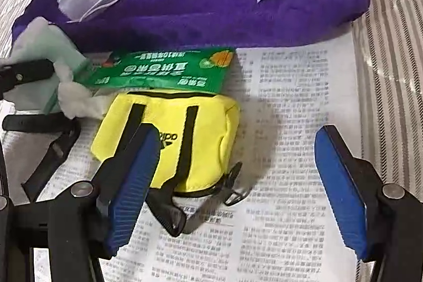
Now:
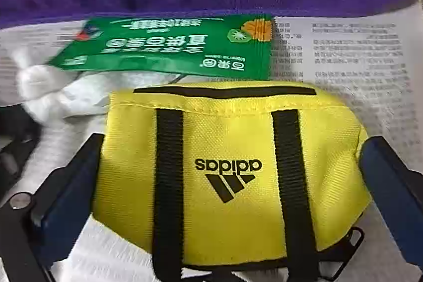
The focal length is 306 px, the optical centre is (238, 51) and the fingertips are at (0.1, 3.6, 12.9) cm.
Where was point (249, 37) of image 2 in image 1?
[213, 64]
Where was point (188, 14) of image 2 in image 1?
[179, 48]
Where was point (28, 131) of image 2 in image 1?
[71, 128]
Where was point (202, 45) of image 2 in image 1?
[182, 70]
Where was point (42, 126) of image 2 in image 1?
[81, 124]
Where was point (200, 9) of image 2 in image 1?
[186, 44]
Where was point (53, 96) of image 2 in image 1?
[85, 102]
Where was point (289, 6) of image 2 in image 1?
[244, 41]
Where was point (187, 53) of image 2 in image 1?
[172, 75]
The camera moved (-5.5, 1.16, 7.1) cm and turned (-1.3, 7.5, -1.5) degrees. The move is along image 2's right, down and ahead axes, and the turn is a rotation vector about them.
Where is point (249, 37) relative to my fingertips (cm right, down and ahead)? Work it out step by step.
In image 1: (213, 64)
Lens distortion: small
Corrected for the turn = (213, 64) rotated by (1.3, -7.5, 1.5) degrees = (172, 56)
Shift in x = 172 − 249 = -77 px
Pixels from centre = 172 − 238 = -66 px
Depth = (focal length × move right − pixels from centre × move ahead) / shift = (306 × (-5.5) − (-66) × 7.1) / (-77) = (-1683 − (-468.6)) / (-77) = -1214.4 / (-77) = 15.8 cm
Right of the camera = (x − centre x) × depth / focal length = (249 − 238) × 15.8 / 306 = 0.6 cm
Down from the camera = (y − centre y) × depth / focal length = (37 − 51) × 15.8 / 306 = -0.7 cm
Offset = (right, down, depth) − fingertips = (0.6, -0.7, 15.8) − (0.1, 3.6, 12.9) = (0.5, -4.3, 2.9) cm
Would the fingertips close on that exact spot? no
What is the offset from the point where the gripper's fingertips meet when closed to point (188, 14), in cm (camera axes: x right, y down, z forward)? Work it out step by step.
In image 1: (179, 48)
Lens distortion: small
Corrected for the turn = (179, 48) rotated by (1.3, -7.5, 1.5) degrees = (136, 39)
Shift in x = 136 − 188 = -52 px
Pixels from centre = 136 − 238 = -102 px
Depth = (focal length × move right − pixels from centre × move ahead) / shift = (306 × (-5.5) − (-102) × 7.1) / (-52) = (-1683 − (-724.2)) / (-52) = -958.8 / (-52) = 18.4 cm
Right of the camera = (x − centre x) × depth / focal length = (188 − 238) × 18.4 / 306 = -3.0 cm
Down from the camera = (y − centre y) × depth / focal length = (14 − 51) × 18.4 / 306 = -2.2 cm
Offset = (right, down, depth) − fingertips = (-3.0, -2.2, 18.4) − (0.1, 3.6, 12.9) = (-3.1, -5.8, 5.5) cm
Would the fingertips close on that exact spot? no
